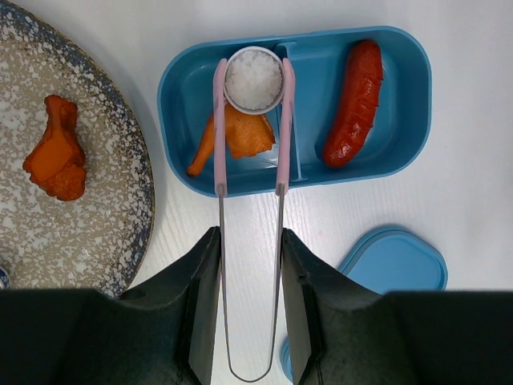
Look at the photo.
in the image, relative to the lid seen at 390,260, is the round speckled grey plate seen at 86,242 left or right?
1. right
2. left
2

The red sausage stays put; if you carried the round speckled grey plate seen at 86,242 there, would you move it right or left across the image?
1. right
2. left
1

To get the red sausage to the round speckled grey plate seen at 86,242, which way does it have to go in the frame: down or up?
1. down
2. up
1

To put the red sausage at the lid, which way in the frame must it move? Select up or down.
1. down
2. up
1

